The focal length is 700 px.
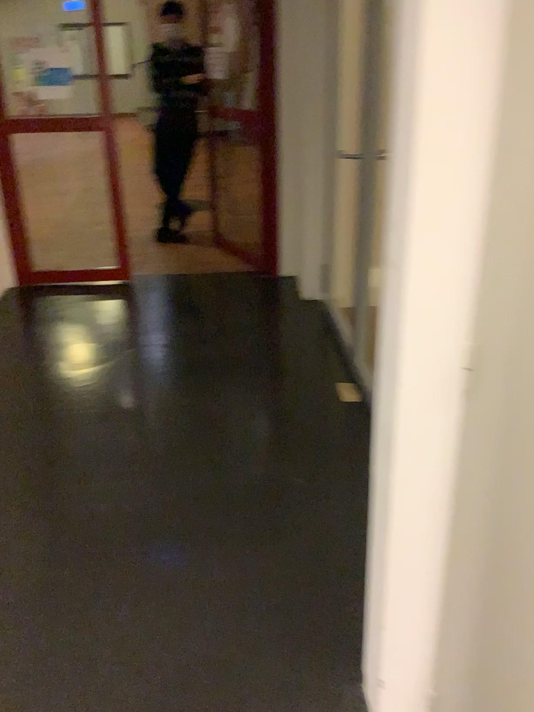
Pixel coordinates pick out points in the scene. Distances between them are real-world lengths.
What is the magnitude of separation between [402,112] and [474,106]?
0.12 metres

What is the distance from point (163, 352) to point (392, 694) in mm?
2537

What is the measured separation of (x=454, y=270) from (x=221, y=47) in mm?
3999

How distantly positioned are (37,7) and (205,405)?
9.22 feet

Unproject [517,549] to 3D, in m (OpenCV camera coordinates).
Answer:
(0.35, 0.27, 0.98)

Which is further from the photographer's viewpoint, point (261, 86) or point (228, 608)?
point (261, 86)

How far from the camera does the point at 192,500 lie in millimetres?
2539

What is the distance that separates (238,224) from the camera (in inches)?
197

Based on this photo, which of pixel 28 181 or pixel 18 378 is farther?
pixel 28 181

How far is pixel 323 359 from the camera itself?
12.1ft

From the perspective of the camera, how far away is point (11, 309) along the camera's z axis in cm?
450

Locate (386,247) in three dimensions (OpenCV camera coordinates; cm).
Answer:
(20, -18, 118)

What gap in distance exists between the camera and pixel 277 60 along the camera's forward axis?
4.51 meters

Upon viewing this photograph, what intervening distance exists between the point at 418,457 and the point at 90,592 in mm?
1250

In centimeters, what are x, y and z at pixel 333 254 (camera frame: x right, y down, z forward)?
(42, -64, 443)

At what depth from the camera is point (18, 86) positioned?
14.7 ft

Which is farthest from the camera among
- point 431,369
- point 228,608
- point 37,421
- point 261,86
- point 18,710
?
point 261,86

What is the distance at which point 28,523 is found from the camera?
2.41 metres

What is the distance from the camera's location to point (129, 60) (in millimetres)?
4452

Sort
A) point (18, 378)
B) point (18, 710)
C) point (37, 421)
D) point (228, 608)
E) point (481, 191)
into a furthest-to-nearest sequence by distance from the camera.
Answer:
point (18, 378)
point (37, 421)
point (228, 608)
point (18, 710)
point (481, 191)

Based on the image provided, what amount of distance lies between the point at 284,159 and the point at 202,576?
3.35 meters

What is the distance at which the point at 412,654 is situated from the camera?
1.46 m

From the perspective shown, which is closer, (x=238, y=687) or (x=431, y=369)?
(x=431, y=369)
